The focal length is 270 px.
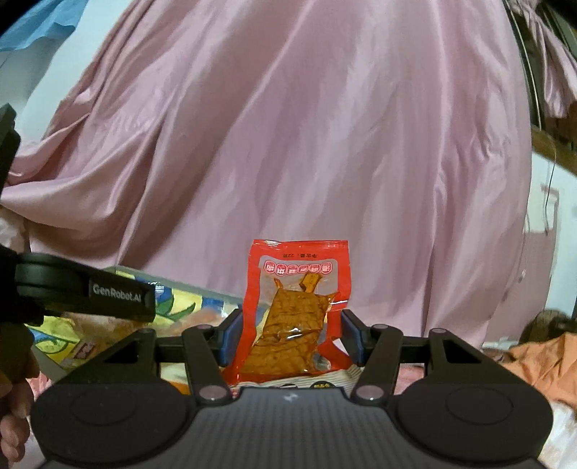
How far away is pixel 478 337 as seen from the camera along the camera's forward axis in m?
0.454

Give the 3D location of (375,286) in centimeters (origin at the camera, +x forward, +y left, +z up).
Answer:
(48.3, -15.7, -7.0)

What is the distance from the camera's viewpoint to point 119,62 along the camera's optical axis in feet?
1.220

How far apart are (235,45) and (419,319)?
657mm

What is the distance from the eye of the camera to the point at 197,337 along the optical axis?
0.288 feet

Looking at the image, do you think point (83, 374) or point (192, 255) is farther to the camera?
point (192, 255)

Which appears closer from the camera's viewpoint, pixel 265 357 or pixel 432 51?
pixel 265 357

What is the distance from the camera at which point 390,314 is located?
1.621 ft

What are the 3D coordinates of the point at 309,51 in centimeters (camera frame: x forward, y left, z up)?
(44.1, -3.6, 41.0)

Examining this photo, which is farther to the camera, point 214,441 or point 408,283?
point 408,283

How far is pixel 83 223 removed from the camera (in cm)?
34.3

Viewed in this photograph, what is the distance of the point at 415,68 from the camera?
391 millimetres

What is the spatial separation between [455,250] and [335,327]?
0.420 metres

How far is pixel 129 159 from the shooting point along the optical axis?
386 millimetres

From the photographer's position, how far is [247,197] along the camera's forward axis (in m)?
0.480

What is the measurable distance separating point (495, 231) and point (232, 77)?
588 mm

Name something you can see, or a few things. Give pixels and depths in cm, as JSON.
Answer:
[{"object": "box", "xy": [173, 299], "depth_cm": 36.4}]

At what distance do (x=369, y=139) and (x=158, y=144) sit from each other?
357 millimetres
